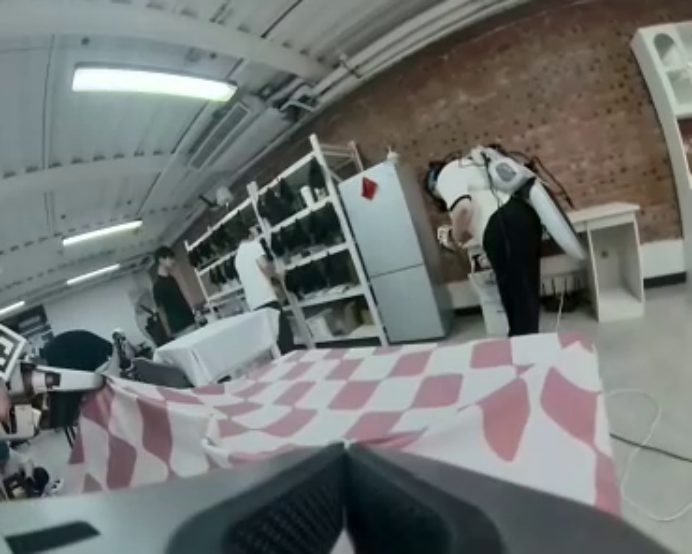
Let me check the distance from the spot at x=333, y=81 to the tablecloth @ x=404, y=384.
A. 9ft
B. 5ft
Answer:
A.
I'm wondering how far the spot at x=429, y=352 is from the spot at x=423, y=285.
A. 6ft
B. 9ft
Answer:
A.
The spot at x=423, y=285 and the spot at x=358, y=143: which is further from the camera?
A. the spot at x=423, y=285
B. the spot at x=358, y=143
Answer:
B.
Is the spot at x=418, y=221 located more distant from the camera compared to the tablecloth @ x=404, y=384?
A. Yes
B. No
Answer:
A.
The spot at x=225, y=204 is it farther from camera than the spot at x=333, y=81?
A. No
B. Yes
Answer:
B.
